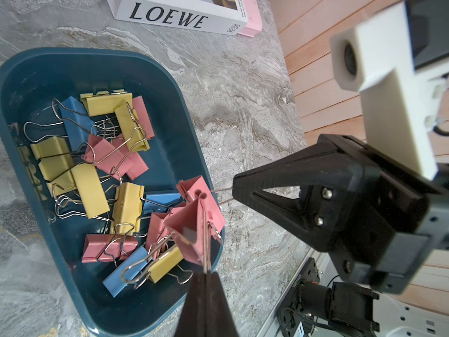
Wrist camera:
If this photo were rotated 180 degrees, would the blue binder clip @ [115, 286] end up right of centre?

yes

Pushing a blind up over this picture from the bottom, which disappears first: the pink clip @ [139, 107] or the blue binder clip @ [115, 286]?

the blue binder clip

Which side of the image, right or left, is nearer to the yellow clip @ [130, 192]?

left

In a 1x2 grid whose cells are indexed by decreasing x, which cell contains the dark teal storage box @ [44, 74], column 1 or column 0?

column 1

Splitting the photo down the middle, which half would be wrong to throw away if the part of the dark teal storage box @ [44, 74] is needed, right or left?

left

